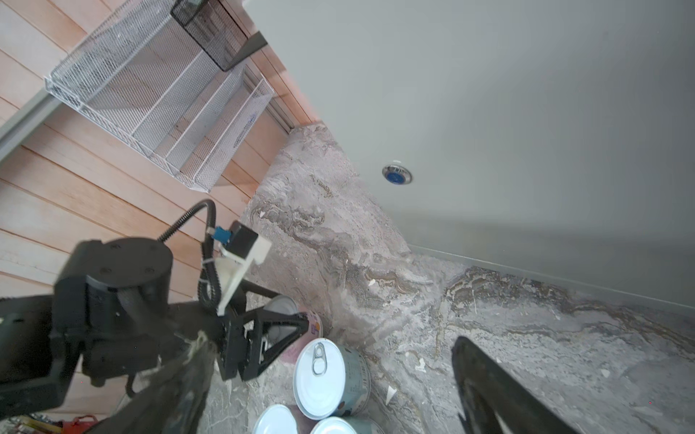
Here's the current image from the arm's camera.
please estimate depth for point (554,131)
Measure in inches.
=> 4.9 inches
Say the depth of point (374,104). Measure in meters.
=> 0.161 meters
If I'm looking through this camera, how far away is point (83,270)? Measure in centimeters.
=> 17.7 centimeters
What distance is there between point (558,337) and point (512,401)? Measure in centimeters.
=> 25.0 centimeters
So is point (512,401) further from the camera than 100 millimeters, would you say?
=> No
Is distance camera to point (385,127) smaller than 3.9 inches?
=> No
